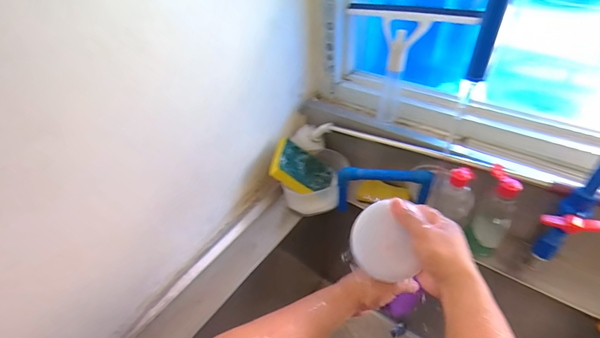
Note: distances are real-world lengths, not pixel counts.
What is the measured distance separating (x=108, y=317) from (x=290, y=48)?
0.573 metres

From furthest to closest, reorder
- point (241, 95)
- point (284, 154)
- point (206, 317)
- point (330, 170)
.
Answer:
point (330, 170)
point (284, 154)
point (241, 95)
point (206, 317)

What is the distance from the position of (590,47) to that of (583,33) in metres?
0.031

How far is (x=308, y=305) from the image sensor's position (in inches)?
15.21

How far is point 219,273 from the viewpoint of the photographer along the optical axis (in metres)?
0.580

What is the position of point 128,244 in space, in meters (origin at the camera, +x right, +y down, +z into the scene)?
(-0.256, 0.114, 0.477)

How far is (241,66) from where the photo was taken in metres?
0.550

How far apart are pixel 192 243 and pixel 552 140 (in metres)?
0.688

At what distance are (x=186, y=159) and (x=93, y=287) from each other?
223mm

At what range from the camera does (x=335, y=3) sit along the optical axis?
63.5 cm

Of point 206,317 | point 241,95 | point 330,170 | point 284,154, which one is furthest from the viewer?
point 330,170

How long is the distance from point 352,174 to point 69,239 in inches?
17.43

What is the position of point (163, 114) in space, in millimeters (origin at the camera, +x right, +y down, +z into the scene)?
(-168, -67, 393)

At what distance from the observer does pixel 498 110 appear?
0.615 meters

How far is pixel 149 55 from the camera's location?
12.43 inches

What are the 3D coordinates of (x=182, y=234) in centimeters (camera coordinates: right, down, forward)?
(-20.4, 11.2, 55.1)

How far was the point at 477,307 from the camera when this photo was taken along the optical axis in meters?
0.294

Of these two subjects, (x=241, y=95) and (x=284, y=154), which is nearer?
(x=241, y=95)

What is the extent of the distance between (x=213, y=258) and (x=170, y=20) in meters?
0.412

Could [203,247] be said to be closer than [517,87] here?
Yes

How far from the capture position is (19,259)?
14.40 inches

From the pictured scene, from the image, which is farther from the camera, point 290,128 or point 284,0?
point 290,128

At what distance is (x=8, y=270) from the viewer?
359mm
